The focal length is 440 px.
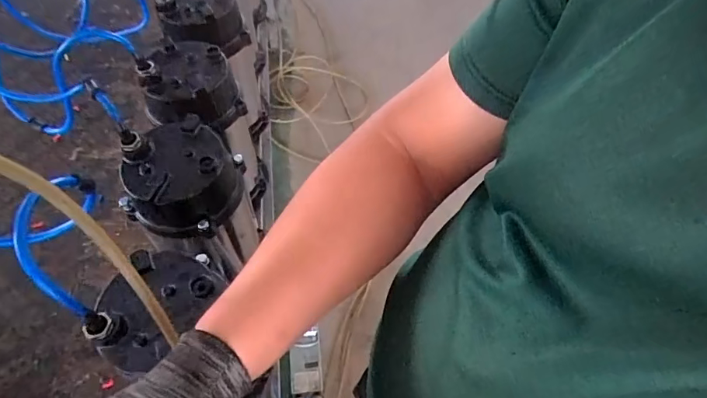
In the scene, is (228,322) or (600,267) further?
(228,322)

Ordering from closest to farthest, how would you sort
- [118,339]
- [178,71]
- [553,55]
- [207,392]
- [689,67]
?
[689,67] → [553,55] → [207,392] → [118,339] → [178,71]

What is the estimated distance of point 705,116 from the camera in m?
0.17

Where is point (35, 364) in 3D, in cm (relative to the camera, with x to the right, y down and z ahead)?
(-44.1, 22.9, 61.2)

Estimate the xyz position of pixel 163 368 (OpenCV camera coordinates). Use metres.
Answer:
(-0.124, 0.111, 0.289)

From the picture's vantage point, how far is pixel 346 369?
1340 mm

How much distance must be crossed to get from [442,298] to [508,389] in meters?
0.08

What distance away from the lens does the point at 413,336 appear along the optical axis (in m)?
0.32

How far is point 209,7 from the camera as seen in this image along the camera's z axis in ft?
1.96

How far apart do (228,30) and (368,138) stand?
1.269 ft

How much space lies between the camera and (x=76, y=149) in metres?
0.83

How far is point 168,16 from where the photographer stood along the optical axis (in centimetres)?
60.5

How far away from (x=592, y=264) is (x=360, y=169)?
188 mm

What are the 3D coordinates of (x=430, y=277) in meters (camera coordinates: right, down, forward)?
(0.059, 0.059, 0.336)

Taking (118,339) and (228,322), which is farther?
(118,339)

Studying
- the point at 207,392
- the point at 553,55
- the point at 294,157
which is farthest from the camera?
the point at 294,157

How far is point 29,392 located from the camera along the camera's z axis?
0.59 metres

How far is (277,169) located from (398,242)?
4.641ft

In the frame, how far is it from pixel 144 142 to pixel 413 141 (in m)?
0.30

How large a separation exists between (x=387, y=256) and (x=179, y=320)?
19.3 cm

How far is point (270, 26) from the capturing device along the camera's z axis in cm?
191.6

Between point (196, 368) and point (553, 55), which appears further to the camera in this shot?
point (196, 368)

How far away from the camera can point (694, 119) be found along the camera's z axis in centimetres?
17.7
